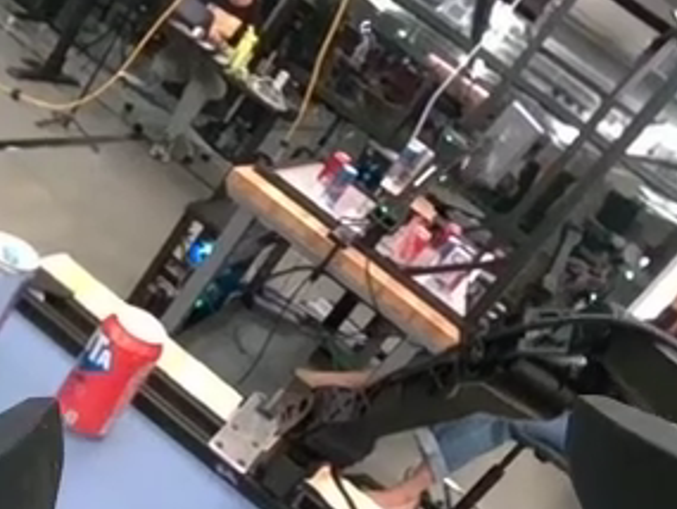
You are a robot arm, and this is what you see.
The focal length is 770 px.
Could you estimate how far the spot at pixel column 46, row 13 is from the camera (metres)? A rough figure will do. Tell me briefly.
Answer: 4.9 m from the camera.
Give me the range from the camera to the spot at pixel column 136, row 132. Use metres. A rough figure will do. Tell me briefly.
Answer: That's 5.2 m.
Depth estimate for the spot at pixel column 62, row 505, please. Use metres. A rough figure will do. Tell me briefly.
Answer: Around 0.6 m.
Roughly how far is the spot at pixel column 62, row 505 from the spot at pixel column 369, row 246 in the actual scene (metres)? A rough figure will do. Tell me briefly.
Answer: Approximately 1.7 m.
